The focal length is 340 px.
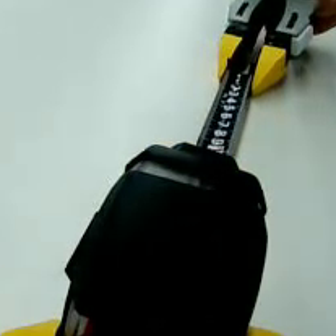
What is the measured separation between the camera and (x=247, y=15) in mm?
298

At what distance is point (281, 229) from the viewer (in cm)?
18.4

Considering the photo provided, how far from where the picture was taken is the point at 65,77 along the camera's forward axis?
0.25m

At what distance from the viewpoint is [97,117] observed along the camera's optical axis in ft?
0.73

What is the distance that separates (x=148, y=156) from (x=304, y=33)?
0.878 ft

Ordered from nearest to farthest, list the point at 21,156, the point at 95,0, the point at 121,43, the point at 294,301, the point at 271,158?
the point at 294,301
the point at 21,156
the point at 271,158
the point at 121,43
the point at 95,0

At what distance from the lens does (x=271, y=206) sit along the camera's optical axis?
0.20 metres

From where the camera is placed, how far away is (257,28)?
310mm

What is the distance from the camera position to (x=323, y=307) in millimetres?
153

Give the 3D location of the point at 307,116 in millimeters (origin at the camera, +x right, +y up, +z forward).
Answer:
(120, 45, 275)

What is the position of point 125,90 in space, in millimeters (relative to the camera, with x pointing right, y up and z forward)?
(-32, 59, 253)

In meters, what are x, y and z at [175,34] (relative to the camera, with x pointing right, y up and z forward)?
(0.009, 0.140, 0.342)

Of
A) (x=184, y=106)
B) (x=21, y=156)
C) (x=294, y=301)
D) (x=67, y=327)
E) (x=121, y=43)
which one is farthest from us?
(x=121, y=43)

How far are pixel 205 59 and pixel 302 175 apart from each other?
0.15 metres

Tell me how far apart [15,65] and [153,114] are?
5.01 inches

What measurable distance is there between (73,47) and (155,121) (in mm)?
121

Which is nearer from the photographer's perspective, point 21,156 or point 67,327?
point 67,327

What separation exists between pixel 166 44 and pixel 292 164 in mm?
175

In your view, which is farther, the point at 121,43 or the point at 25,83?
the point at 121,43

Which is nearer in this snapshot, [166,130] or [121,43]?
[166,130]

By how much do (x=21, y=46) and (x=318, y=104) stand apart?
0.28 metres

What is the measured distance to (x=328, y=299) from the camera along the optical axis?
156 millimetres

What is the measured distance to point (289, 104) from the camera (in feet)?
0.93
